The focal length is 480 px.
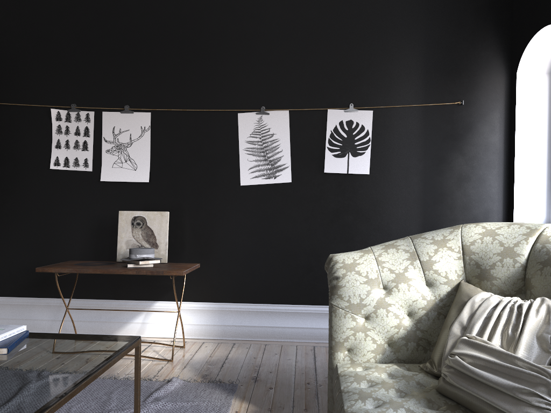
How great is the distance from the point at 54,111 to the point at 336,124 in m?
2.60

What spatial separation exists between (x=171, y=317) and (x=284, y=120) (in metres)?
2.07

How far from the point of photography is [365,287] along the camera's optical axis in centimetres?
244

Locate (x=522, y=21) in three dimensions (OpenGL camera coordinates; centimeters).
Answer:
(207, 163, -400)

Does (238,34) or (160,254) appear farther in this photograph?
(238,34)

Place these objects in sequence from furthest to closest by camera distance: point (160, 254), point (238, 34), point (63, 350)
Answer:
point (238, 34) > point (160, 254) > point (63, 350)

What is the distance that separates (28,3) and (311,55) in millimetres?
2684

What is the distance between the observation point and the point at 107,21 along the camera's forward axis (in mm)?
4409

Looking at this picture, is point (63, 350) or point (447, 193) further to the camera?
point (447, 193)

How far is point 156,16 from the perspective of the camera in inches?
172

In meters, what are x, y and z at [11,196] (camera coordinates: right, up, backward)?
(-2.48, 0.19, -4.48)

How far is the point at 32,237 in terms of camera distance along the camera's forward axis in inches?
176

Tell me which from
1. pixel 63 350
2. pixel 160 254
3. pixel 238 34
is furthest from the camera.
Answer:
pixel 238 34

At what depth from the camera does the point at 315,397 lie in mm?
3011

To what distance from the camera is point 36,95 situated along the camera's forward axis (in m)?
4.46

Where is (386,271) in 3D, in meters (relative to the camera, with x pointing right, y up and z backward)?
(0.57, -0.29, -2.46)

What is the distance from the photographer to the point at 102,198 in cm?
443

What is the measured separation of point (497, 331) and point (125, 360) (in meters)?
2.77

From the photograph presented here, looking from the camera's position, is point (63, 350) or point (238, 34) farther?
point (238, 34)

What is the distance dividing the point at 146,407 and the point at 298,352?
1535 mm

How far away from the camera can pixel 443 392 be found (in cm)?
186

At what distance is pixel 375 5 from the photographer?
168 inches

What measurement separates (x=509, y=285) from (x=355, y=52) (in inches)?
108
